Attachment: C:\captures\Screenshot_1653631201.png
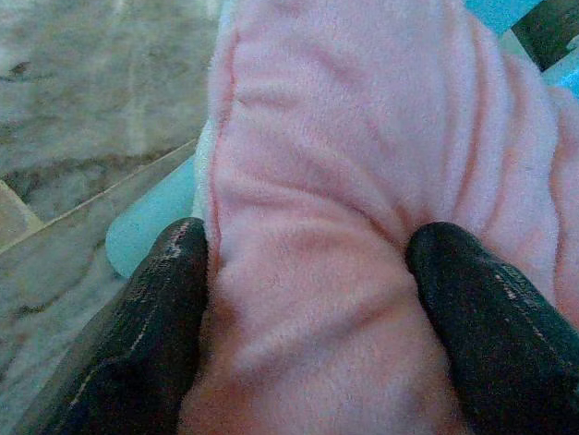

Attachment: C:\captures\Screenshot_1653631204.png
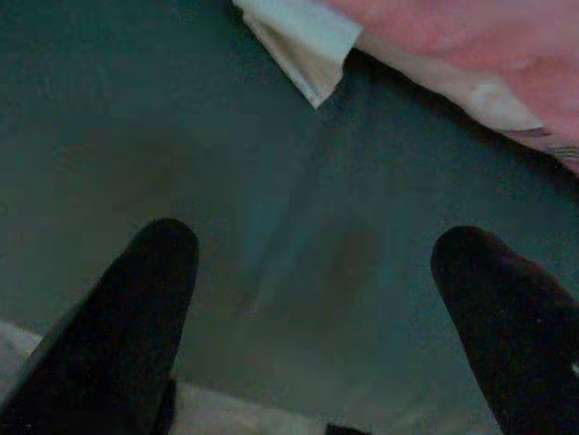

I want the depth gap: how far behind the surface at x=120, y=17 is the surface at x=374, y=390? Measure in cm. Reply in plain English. Relative to the camera, the surface at x=374, y=390 is deeper than the surface at x=120, y=17 by 3.9 cm.
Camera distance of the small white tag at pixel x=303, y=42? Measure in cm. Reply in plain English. From the look of it, the small white tag at pixel x=303, y=42 is 12.9 cm from the camera.
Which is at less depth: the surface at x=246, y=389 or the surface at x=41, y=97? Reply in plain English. Checking the surface at x=246, y=389 against the surface at x=41, y=97, the one with less depth is the surface at x=41, y=97.
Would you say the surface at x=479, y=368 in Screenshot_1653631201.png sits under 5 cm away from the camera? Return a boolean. False
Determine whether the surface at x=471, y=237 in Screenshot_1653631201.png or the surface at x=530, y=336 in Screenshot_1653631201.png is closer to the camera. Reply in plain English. Between the surface at x=471, y=237 in Screenshot_1653631201.png and the surface at x=530, y=336 in Screenshot_1653631201.png, the one more in the foreground is the surface at x=530, y=336 in Screenshot_1653631201.png.
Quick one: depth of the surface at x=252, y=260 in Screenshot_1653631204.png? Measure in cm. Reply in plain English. Looking through the camera, the surface at x=252, y=260 in Screenshot_1653631204.png is about 14.7 cm away.
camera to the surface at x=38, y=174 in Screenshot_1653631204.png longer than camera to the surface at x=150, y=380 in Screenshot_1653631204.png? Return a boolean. True
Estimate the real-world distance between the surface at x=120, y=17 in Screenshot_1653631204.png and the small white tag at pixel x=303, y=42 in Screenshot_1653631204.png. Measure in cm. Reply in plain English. The real-world distance between the surface at x=120, y=17 in Screenshot_1653631204.png and the small white tag at pixel x=303, y=42 in Screenshot_1653631204.png is approximately 6.6 cm.
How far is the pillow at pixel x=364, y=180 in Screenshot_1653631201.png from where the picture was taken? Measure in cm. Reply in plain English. The pillow at pixel x=364, y=180 in Screenshot_1653631201.png sits 8.8 cm from the camera.
